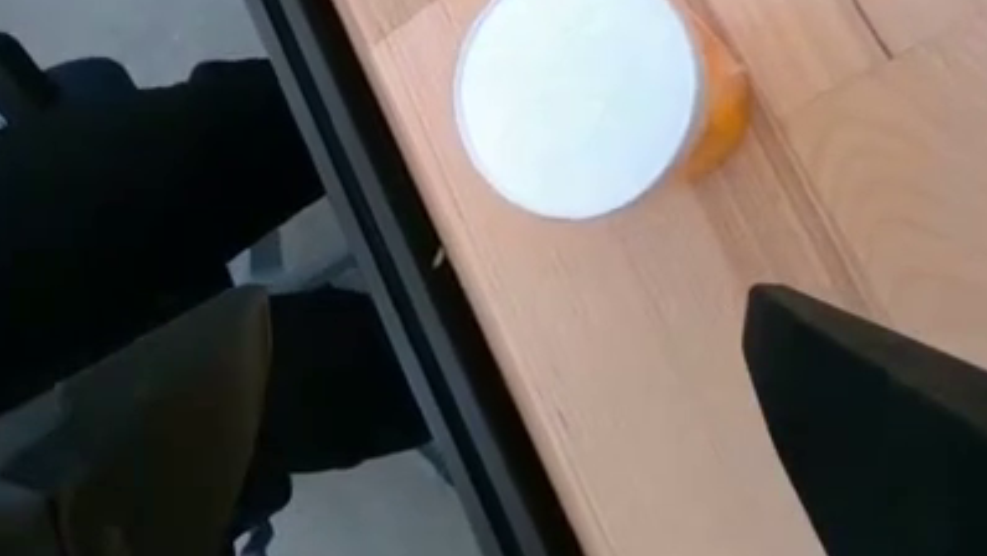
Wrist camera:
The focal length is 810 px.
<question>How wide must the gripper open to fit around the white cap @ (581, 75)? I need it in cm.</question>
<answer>4.4</answer>
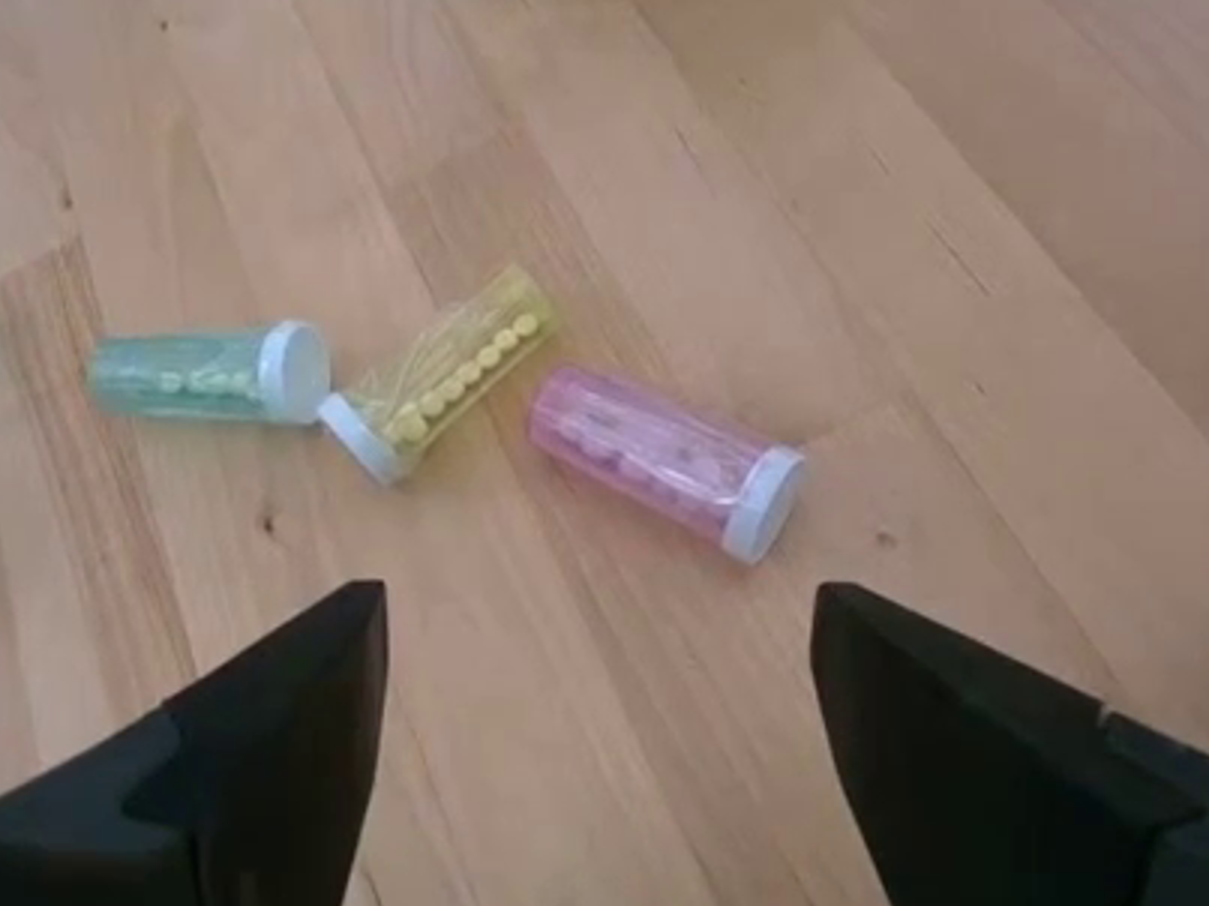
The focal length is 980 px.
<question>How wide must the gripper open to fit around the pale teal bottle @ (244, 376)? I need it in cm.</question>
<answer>2.2</answer>
